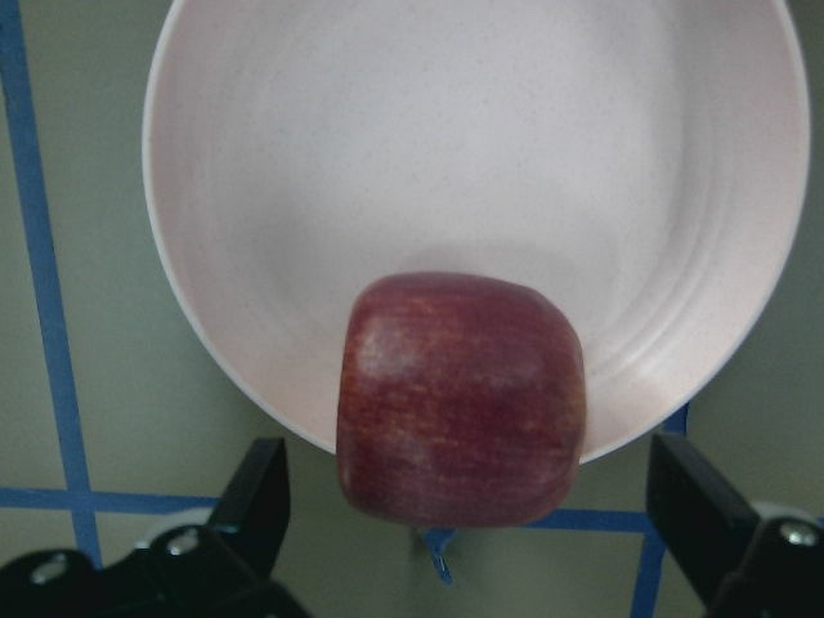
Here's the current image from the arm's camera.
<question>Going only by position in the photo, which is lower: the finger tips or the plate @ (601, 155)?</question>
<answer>The finger tips are lower in the photo.</answer>
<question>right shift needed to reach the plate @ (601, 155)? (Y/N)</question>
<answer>Y</answer>
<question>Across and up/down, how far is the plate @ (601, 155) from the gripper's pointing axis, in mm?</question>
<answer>The sideways and vertical offset from the gripper's axis to the plate @ (601, 155) is 46 millimeters right and 79 millimeters up.</answer>
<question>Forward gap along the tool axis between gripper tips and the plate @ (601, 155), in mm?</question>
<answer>To be level with the plate @ (601, 155), the gripper must still advance 57 millimeters.</answer>
